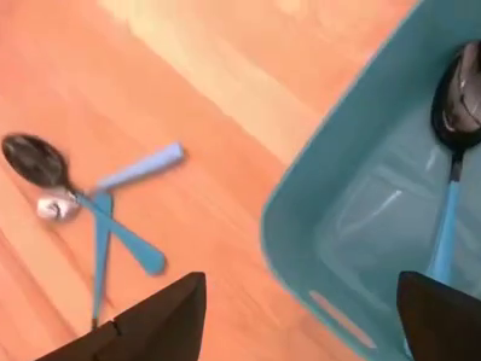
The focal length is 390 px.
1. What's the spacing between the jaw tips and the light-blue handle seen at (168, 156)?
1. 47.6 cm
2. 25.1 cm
2. 25.1 cm
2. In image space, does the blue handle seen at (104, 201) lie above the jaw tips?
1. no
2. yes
2. yes
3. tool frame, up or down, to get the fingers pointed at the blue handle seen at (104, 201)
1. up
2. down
2. down
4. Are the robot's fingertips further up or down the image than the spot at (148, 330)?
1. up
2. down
1. up
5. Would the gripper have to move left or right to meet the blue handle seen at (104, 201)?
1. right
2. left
2. left
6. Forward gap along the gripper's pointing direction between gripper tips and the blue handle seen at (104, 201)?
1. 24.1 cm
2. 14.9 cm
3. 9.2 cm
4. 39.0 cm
1. 24.1 cm
